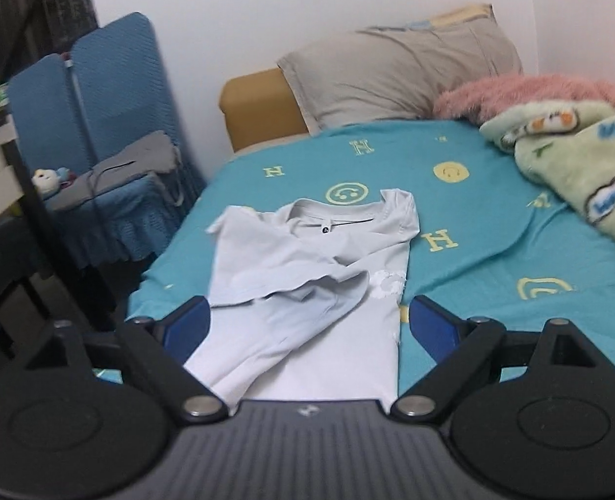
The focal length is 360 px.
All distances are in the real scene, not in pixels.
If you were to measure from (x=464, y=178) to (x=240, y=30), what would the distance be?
0.859 metres

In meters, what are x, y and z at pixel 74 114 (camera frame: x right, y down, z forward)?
(-0.900, -0.495, 1.122)

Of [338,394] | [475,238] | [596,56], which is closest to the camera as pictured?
[338,394]

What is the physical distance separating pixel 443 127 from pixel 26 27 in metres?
1.754

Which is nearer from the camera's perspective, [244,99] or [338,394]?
[338,394]

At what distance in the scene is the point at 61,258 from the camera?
0.714 metres

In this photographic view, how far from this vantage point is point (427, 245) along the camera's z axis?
0.469 m

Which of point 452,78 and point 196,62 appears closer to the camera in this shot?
point 452,78

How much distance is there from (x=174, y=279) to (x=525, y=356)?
516 millimetres

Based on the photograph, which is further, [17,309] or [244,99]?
[17,309]

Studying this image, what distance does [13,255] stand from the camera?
989mm

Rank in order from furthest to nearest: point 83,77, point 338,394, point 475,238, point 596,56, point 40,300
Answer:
point 40,300, point 83,77, point 596,56, point 475,238, point 338,394

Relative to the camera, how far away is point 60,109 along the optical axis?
110.1 centimetres

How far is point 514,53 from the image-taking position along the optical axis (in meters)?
0.830

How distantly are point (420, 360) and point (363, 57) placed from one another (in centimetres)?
81.5

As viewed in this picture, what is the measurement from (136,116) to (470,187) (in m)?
1.119

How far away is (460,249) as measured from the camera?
448 mm

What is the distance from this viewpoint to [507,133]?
1.907ft

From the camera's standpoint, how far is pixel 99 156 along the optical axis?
3.965ft

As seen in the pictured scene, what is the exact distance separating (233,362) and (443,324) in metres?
0.261

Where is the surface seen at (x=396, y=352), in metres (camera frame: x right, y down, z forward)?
(0.082, 0.097, 0.327)

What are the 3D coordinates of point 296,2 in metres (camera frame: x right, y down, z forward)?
(-0.037, -0.762, 0.943)

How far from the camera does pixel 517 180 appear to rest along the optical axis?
21.85 inches
